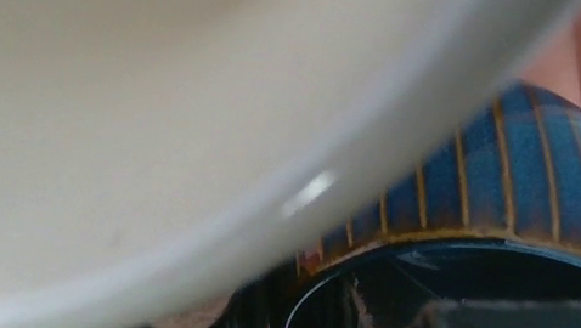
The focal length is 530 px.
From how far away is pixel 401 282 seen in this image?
0.083 metres

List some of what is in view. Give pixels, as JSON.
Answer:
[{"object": "blue mug", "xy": [536, 167]}]

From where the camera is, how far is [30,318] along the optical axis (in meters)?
0.034

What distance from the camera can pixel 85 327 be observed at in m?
0.035

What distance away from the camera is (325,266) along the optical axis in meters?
0.095
